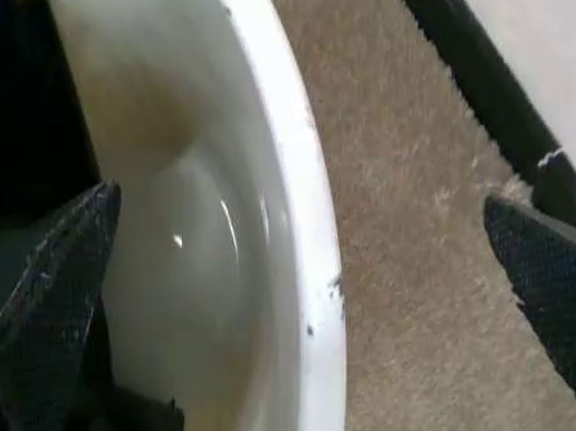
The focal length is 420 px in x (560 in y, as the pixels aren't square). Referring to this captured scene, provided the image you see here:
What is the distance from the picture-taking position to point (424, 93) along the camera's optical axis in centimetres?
39.4

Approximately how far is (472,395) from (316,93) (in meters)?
0.243

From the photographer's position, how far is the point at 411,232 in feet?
1.293

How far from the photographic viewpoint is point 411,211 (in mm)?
394

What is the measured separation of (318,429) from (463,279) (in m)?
0.324

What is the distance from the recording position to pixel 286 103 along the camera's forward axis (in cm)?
11.2

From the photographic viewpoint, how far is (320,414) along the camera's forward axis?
106 millimetres

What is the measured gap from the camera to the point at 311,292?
4.20 inches

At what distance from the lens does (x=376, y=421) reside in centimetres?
37.9

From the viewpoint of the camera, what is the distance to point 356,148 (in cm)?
39.2

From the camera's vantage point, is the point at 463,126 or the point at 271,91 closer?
the point at 271,91

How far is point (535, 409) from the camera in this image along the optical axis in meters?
0.388

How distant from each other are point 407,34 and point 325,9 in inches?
3.07

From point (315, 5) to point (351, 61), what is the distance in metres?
0.052

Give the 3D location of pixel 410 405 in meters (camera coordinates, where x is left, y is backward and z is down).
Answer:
(-0.105, -0.382, 0.124)

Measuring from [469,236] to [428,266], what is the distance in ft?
0.140

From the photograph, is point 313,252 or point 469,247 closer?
point 313,252

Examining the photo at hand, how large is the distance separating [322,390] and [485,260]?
0.333 m

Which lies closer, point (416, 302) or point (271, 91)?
point (271, 91)

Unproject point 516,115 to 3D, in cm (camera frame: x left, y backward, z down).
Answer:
(-17.4, -33.8, -5.8)

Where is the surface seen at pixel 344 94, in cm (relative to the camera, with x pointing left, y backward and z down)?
(-5.1, -39.2, -8.4)
